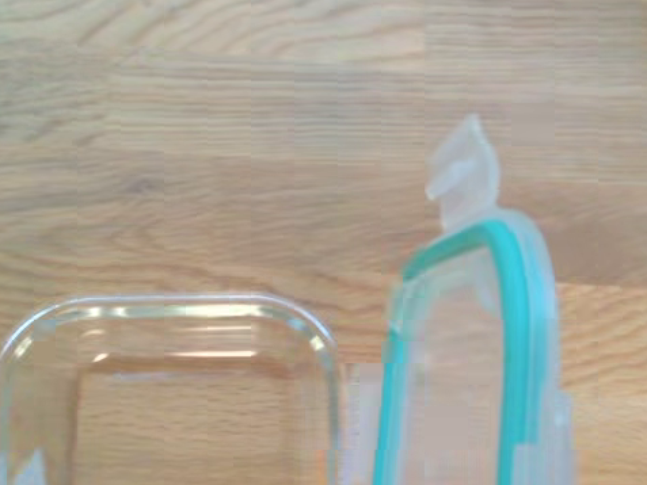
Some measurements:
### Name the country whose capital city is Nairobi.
Nairobi is the capital of Kenya.

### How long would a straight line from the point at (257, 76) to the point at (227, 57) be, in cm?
Just about 1.7 cm.

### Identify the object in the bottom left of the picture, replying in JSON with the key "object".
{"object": "clear glass food container"}

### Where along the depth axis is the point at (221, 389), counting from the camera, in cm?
That's 35.5 cm.

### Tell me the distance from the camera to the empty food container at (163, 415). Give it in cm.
Maybe 35.0 cm.

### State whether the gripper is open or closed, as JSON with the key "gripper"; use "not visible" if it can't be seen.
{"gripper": "not visible"}

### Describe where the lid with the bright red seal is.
The lid's seal is actually teal, not red, and the lid is at the lower right of the picture.

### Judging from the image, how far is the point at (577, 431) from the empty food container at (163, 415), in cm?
About 18.5 cm.

